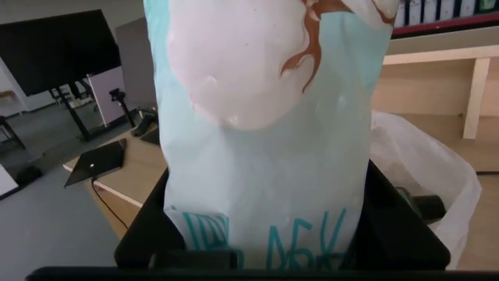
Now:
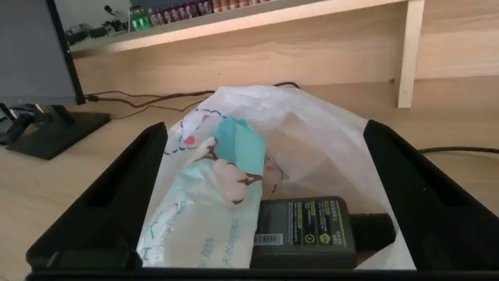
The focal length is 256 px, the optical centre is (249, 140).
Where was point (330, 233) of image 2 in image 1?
hidden
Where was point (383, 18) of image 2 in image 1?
[455, 65]
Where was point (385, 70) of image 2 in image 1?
[454, 106]
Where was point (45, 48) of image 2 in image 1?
hidden
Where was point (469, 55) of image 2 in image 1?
out of view
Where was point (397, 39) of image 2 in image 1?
[466, 82]
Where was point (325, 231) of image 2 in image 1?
hidden
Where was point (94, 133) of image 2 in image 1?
hidden
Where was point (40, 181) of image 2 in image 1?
hidden
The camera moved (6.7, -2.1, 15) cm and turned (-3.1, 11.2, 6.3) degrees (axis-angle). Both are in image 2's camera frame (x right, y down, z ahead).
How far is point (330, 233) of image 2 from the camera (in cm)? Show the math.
Same point in image 1: hidden, so can't triangulate
Depth by eye ≈ 20.4 cm
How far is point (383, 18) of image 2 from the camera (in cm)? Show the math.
Same point in image 1: (455, 65)
Lens distortion: small
Without the rotation = (455, 65) rotated by (3.1, -11.2, -6.3) degrees = (377, 42)
Shift in y = 42 − 18 = 24 px
Pixels from centre = 42 − 140 = -98 px
Depth = (focal length × move down − pixels from centre × move ahead) / shift = (256 × (-2.1) − (-98) × 15) / 24 = (-537.6 − (-1470)) / 24 = 932.4 / 24 = 38.9 cm
